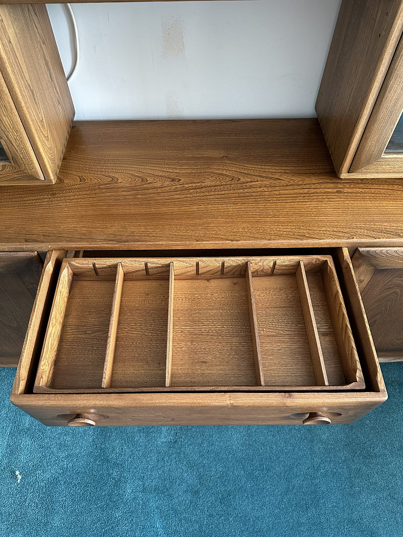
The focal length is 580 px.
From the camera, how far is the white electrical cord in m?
Approximately 1.32 m.

